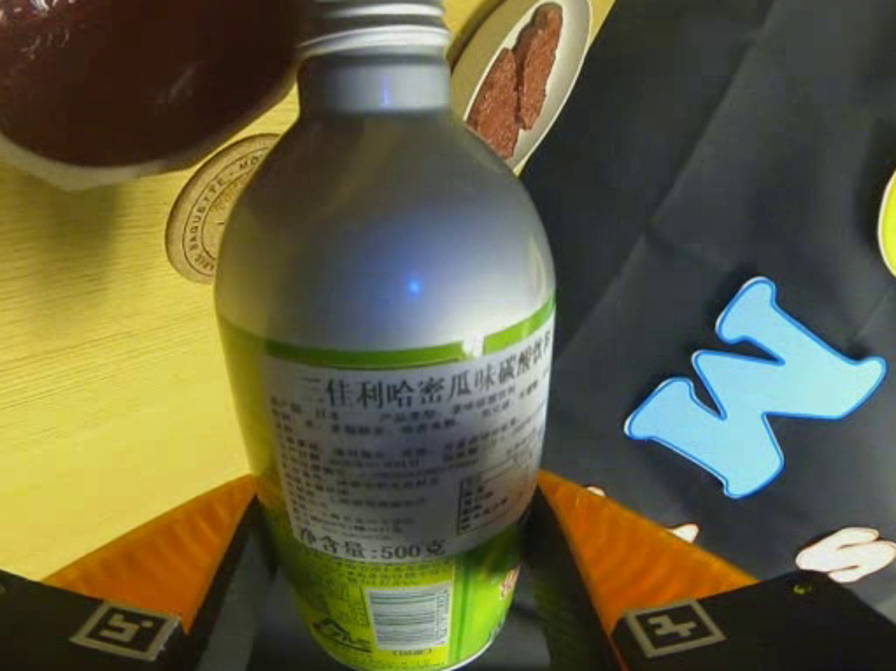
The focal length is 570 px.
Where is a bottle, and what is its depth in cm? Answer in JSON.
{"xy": [388, 302], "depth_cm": 8.1}
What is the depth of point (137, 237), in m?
0.271
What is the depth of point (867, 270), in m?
0.574
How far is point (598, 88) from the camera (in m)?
0.689
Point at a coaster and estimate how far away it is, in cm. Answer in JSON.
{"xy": [204, 212], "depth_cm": 29.4}
